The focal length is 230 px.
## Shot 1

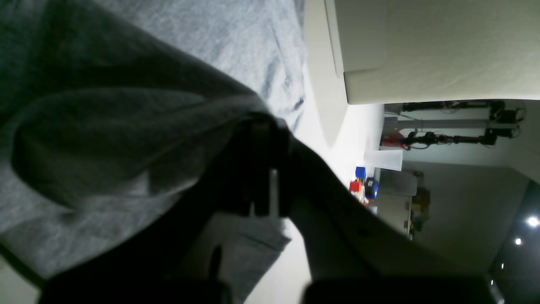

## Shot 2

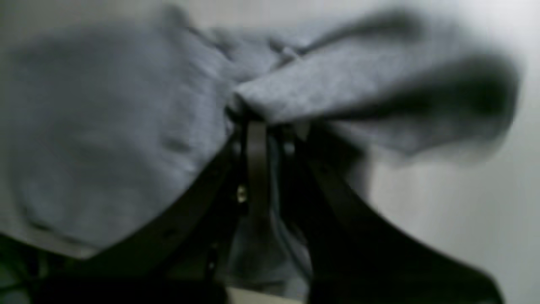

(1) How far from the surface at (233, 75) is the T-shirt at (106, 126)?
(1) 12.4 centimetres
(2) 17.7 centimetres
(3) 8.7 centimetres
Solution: (1)
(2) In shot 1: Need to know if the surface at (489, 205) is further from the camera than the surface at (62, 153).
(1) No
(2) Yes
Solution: (2)
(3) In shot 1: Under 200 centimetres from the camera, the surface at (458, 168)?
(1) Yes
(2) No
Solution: (2)
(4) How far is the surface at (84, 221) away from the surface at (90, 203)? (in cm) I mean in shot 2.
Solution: 1.8 centimetres
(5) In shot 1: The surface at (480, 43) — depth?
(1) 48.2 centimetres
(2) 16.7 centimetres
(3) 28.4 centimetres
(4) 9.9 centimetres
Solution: (1)
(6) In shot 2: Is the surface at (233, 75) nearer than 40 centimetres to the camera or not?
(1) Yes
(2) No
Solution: (1)
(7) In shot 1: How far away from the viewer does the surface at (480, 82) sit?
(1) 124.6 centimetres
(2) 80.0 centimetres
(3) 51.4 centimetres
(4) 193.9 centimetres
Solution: (3)
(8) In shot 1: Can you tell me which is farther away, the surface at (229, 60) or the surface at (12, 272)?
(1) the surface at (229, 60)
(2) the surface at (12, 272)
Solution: (1)
